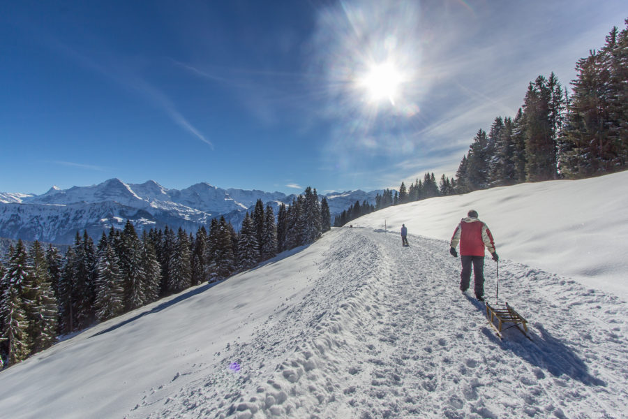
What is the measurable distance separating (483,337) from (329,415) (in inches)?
150

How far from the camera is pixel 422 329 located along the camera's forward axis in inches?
224

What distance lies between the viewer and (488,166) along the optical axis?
5194 cm

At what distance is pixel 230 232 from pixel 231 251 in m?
5.15

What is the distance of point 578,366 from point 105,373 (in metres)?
17.0

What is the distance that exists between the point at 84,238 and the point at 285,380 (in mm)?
50655

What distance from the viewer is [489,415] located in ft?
10.9

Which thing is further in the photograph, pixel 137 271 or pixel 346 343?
pixel 137 271

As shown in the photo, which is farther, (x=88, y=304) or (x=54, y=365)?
(x=88, y=304)

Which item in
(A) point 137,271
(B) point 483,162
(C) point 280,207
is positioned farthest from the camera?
(C) point 280,207

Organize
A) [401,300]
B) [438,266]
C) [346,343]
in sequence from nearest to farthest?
[346,343]
[401,300]
[438,266]

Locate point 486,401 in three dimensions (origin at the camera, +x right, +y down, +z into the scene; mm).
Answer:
(2598, 2892, 3529)

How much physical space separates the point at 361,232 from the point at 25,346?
141 ft

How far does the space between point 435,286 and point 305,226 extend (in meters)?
47.3

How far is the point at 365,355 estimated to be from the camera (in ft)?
16.5

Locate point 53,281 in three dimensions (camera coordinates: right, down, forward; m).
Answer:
(-39.61, 10.87, 35.66)

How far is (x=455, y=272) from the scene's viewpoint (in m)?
10.2

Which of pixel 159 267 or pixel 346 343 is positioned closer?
pixel 346 343

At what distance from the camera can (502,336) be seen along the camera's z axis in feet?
16.5

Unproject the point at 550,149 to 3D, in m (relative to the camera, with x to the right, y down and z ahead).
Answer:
(33.95, -8.58, 33.72)

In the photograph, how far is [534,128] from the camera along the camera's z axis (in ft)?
113

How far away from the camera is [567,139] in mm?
26391

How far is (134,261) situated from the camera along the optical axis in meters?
36.2
